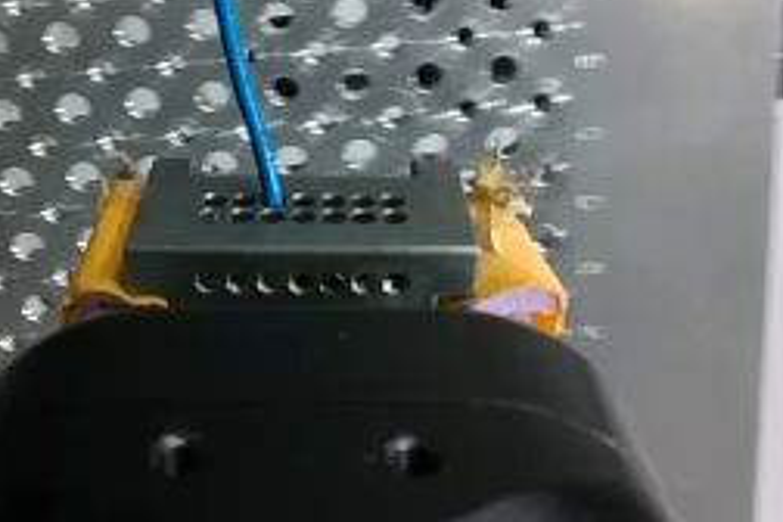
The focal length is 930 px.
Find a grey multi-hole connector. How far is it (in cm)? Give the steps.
Pixel: (368, 243)
Endpoints: (135, 233), (473, 233)
Span in the image = 473 - 135 = 338 px
Actual span ≈ 4.3 cm
Depth = focal length * actual span / span in the image = 930 * 4.3 / 338 = 11.8 cm
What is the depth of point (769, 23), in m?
0.25
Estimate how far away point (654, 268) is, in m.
0.27
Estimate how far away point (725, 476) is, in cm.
28.4
